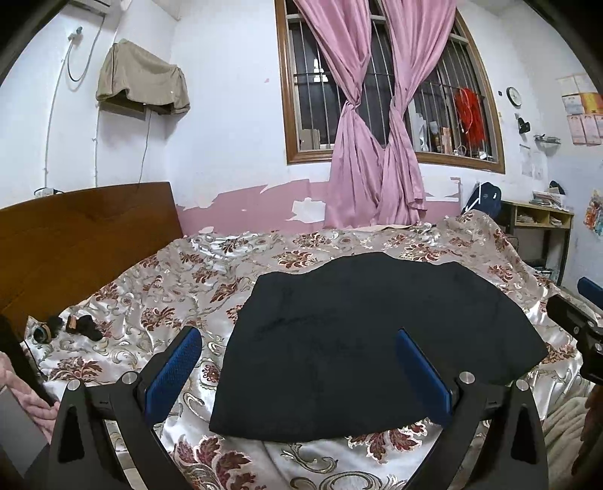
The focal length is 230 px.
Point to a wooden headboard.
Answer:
(75, 241)

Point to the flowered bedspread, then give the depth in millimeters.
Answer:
(181, 287), 877 millimeters

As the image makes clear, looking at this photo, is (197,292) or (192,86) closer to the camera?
(197,292)

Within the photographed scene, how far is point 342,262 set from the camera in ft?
1.404

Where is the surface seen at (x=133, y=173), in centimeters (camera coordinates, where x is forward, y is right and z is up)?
(108.1, -100.0, 54.8)

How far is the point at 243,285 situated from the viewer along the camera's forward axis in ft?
1.983

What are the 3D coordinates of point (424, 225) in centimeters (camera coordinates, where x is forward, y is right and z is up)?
(129.6, 80.3, 23.2)

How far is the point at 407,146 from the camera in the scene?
1243 mm

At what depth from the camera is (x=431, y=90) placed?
114.5 centimetres

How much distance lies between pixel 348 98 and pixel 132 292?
166.1cm

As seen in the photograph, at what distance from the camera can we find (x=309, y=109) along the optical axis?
4.373 feet

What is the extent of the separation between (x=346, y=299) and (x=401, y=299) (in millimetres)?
84

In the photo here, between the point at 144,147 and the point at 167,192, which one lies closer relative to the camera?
the point at 144,147

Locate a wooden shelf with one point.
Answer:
(539, 226)

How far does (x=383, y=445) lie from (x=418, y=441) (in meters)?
0.046

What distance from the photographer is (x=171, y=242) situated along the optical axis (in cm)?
140.6

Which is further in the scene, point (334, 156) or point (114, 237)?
point (334, 156)

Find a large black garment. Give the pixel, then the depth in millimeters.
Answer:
[362, 339], 278 millimeters

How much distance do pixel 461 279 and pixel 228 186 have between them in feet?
4.834

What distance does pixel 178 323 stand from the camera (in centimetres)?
61.2

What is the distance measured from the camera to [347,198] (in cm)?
139.8
